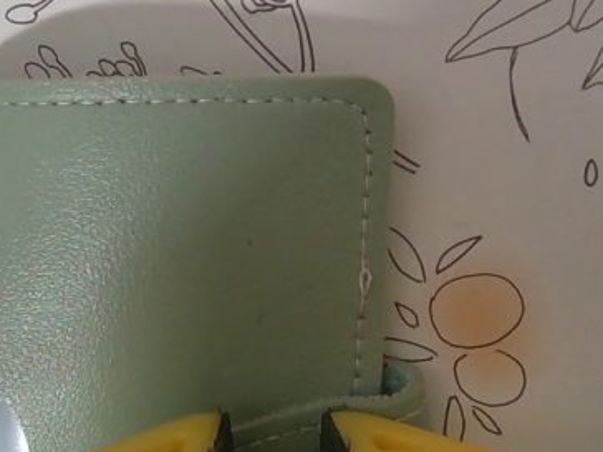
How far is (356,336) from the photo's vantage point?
0.301ft

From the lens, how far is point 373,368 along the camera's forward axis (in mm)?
93

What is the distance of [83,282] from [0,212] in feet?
0.051

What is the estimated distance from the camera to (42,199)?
3.49 inches

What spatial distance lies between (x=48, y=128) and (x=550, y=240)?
0.070 metres

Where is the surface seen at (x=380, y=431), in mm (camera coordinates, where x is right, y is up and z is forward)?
(10, -26, 84)

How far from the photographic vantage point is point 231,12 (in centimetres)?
9.0

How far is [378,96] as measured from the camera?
0.285 ft

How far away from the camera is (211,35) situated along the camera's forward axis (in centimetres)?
9.2

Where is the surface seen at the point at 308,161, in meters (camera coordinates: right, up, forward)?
(0.001, 0.009, 0.085)

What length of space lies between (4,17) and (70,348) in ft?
0.173

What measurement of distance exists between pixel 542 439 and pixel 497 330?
17 mm

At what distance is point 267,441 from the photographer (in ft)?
0.303

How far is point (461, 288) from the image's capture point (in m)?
0.092

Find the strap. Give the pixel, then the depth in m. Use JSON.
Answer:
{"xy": [272, 451], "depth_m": 0.093}
